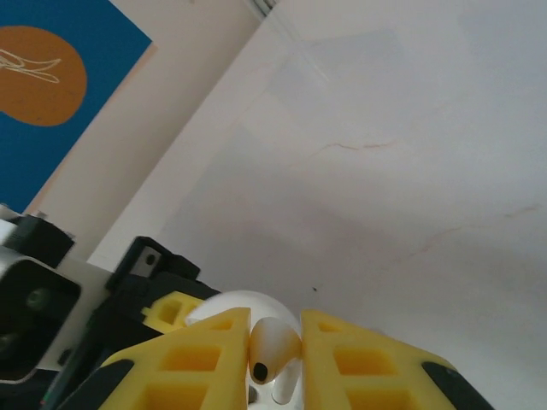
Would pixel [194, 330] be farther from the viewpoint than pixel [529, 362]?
No
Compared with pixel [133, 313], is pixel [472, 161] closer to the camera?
No
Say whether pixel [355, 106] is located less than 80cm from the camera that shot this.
Yes
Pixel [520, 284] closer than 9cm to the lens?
No
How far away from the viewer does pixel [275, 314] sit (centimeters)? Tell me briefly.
Looks like 11.7cm.
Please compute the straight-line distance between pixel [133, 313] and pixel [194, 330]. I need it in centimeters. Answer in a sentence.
The distance is about 10.0cm.
